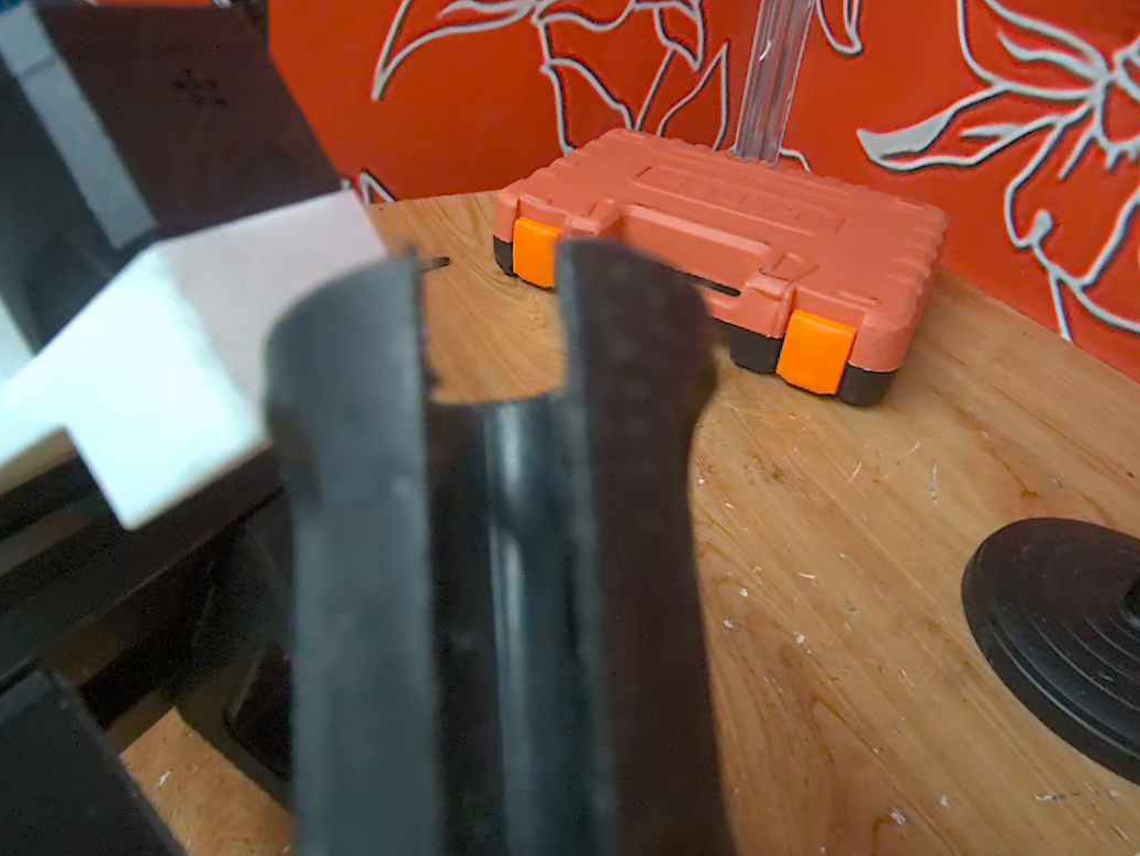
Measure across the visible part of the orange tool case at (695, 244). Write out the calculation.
Real size: about 26.6 cm
Opposite edges: (509, 186), (920, 314)
Size in the image = sqrt((920 - 509)^2 + (314 - 186)^2) = 430 px
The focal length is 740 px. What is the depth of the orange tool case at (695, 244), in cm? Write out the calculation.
Depth = focal length * real size / size in the image = 740 * 26.6 / 430 = 45.8 cm
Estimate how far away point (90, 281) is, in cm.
7.2
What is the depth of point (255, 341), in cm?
7.4
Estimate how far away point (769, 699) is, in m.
0.274
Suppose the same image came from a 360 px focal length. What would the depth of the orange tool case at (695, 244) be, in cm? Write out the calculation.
Depth = focal length * real size / size in the image = 360 * 26.6 / 430 = 22.3 cm
